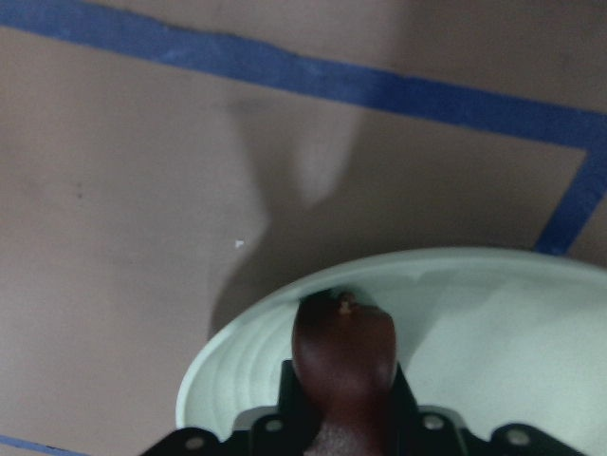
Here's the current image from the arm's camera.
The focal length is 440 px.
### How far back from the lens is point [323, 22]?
About 0.104 m from the camera.

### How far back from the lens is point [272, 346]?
About 0.163 m from the camera.

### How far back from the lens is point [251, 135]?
About 0.122 m from the camera.

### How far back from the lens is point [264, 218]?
About 0.137 m from the camera.

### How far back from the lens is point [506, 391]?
About 0.166 m from the camera.

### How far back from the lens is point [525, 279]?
About 0.132 m from the camera.

